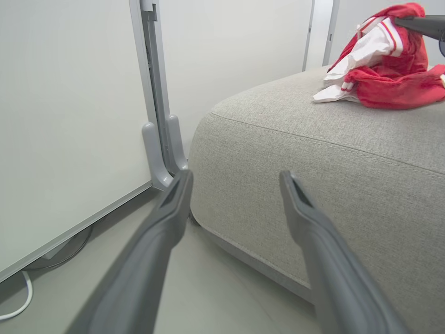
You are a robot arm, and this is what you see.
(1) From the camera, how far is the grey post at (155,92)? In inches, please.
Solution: Somewhere near 23.4 in.
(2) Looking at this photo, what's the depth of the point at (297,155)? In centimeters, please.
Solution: Around 27.6 cm.
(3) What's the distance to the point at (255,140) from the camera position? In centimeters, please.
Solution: 31.3 cm.
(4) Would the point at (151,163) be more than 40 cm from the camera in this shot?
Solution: Yes
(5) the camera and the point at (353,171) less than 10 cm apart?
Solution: No
